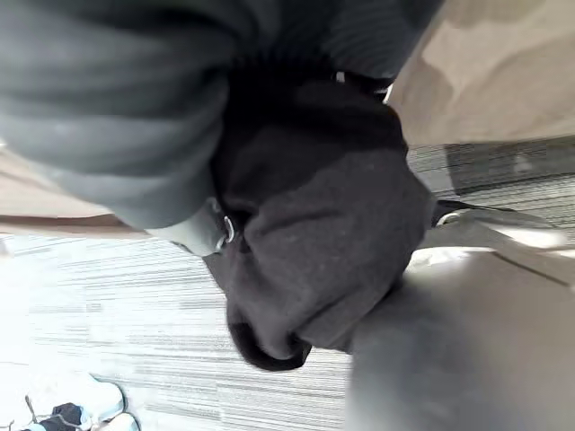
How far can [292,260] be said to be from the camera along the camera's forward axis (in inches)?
3.61

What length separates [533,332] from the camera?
0.11m

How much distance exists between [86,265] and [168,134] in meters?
1.18

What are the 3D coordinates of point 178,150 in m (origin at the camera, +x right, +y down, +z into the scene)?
(-0.025, -0.019, 0.068)

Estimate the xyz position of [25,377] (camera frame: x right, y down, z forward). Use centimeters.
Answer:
(-110.6, 66.0, 115.4)

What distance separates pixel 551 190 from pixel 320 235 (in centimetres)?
66.8

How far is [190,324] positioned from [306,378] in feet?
1.24

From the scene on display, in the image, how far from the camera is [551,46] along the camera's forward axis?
0.498ft

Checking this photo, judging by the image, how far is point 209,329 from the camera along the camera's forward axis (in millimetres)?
806

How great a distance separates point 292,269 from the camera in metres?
0.09

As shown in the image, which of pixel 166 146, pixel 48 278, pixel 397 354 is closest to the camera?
pixel 166 146

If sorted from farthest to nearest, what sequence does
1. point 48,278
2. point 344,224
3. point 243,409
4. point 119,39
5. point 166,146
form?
point 48,278 → point 243,409 → point 344,224 → point 166,146 → point 119,39

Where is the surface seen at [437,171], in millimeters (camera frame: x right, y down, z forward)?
(337, -115, 580)

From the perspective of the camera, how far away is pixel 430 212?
12.1 centimetres

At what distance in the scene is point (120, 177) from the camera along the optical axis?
6.9 cm

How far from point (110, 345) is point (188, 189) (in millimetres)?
1128

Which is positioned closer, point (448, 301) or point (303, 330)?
point (303, 330)

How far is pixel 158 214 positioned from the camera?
0.09 m

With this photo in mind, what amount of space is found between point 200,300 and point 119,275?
0.35 metres

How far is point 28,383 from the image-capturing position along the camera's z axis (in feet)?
3.75

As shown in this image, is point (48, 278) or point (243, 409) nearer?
point (243, 409)

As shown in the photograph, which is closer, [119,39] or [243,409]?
[119,39]
